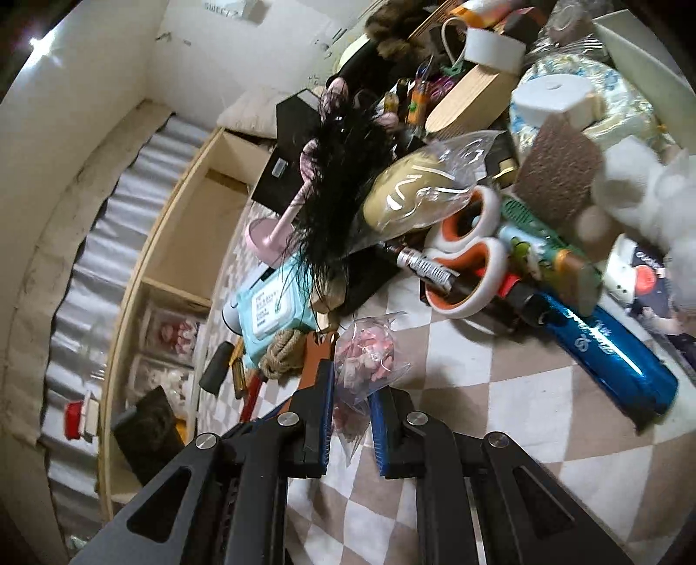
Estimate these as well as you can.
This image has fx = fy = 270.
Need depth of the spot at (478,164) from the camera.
approximately 12.0 cm
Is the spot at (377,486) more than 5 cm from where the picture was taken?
yes
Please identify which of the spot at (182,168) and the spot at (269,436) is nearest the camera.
the spot at (269,436)
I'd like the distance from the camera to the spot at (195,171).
approximately 77.7 cm
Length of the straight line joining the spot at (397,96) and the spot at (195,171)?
approximately 87.5 cm
